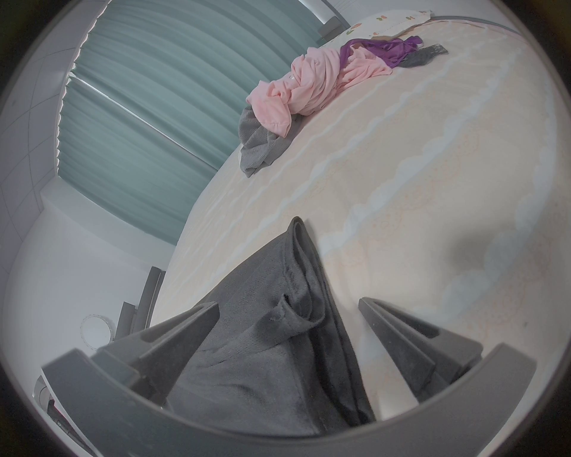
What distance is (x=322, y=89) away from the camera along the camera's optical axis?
0.721 ft

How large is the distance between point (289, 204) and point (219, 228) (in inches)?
8.51

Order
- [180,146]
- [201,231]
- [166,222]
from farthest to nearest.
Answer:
[166,222], [180,146], [201,231]

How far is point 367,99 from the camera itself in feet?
0.52

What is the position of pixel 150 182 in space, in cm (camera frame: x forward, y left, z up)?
(146.5, 163.2, 56.3)

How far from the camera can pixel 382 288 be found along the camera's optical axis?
72 mm

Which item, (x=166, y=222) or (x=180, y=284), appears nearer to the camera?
(x=180, y=284)

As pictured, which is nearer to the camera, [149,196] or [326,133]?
[326,133]

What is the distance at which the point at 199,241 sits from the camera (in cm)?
42.9

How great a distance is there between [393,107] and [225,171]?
75.8 centimetres

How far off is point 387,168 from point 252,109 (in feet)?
1.01

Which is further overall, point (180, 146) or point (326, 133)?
point (180, 146)

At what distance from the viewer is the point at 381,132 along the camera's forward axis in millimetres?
119

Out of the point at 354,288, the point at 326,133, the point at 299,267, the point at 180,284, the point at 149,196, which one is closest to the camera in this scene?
the point at 354,288

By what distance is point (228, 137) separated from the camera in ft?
4.28

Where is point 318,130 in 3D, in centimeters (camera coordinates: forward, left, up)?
(21.0, -5.3, 15.1)

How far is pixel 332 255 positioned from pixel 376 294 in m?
0.04

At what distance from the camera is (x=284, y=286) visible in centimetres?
11.0

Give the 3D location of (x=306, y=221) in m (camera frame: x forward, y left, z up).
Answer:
(0.140, -0.020, 0.007)

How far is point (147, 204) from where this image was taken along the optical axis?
5.457 feet

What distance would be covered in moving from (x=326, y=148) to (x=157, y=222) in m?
2.65

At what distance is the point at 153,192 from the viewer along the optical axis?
156.3 centimetres

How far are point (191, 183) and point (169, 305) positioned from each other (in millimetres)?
1577
